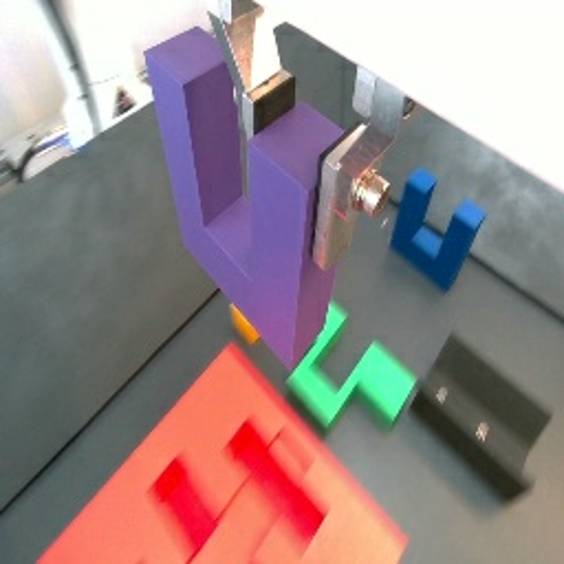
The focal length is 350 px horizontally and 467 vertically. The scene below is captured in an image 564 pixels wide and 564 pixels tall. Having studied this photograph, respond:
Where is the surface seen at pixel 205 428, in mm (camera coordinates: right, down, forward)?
(-71, 110, 352)

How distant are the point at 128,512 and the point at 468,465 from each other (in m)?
0.35

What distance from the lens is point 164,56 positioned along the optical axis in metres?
0.17

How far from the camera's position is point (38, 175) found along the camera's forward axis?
377 millimetres

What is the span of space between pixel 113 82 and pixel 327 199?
1.694 feet

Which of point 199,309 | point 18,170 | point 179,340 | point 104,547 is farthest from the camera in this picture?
point 18,170

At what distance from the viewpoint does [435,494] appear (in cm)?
37.0

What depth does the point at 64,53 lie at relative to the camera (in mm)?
461

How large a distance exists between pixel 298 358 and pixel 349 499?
17.0 centimetres

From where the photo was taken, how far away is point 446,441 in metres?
0.39

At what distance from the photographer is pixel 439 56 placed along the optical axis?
65mm

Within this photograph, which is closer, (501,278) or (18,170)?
(501,278)

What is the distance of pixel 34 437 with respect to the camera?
375mm

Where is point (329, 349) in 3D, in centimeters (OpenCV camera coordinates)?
(7.0, 6.3, 44.5)

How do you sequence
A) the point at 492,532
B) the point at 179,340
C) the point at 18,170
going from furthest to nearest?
the point at 18,170 > the point at 179,340 > the point at 492,532

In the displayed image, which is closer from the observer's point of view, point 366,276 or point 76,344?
point 76,344

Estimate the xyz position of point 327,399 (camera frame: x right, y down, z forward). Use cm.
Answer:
(5.9, 9.8, 39.1)

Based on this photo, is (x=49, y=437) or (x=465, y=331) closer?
(x=49, y=437)

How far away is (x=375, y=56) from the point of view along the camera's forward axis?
76 mm

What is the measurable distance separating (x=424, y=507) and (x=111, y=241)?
423 millimetres

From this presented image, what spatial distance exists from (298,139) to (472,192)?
490 mm

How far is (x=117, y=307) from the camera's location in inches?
16.70

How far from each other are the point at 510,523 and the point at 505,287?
0.25 metres
